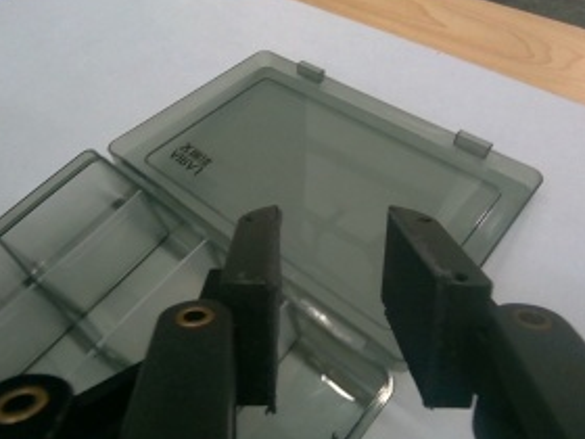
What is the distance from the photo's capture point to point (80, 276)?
220 millimetres

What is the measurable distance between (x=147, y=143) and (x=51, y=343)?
124mm

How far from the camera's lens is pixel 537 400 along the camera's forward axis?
5.4cm

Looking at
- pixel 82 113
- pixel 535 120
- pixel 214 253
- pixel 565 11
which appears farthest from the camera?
pixel 565 11

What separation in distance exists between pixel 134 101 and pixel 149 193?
0.442 ft

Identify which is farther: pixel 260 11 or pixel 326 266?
pixel 260 11

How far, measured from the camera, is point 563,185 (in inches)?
9.49

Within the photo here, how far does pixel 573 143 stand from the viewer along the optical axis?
10.01 inches

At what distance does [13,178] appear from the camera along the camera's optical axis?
0.301 meters

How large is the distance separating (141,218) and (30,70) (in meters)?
0.225

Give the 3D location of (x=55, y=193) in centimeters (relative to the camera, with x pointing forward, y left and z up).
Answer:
(24.1, 12.6, 1.4)

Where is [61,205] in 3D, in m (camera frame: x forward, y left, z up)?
(0.248, 0.126, 0.007)

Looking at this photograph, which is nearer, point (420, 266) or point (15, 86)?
point (420, 266)

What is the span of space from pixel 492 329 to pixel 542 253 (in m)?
0.178

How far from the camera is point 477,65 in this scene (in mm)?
298

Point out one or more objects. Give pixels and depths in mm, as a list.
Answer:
- lid (320, 170): 268 mm

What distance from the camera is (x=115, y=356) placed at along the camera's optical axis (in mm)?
190

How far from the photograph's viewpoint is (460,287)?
2.89 inches
